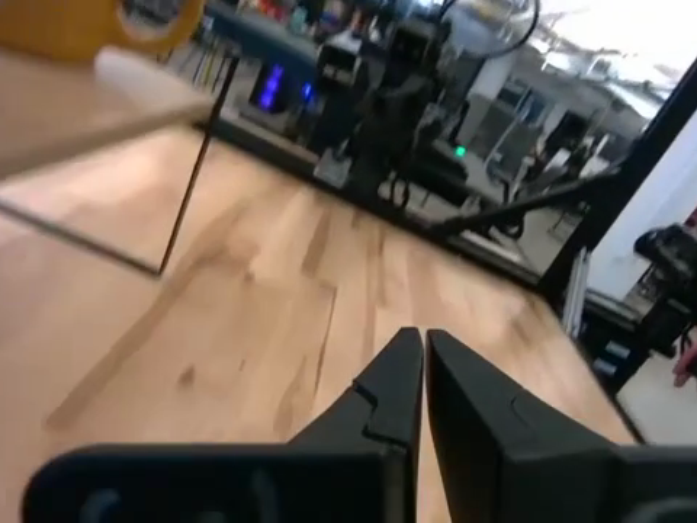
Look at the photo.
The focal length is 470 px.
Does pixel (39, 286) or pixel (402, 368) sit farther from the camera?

pixel (39, 286)

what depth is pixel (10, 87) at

about 8.5 inches

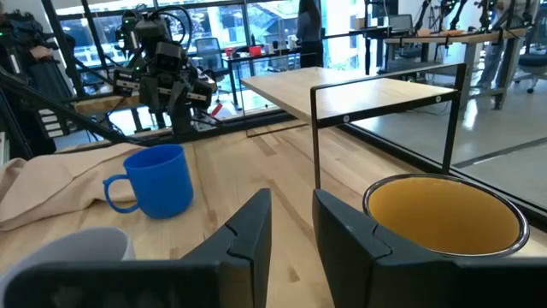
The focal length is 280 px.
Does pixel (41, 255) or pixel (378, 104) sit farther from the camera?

pixel (378, 104)

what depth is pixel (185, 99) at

about 24.5 inches

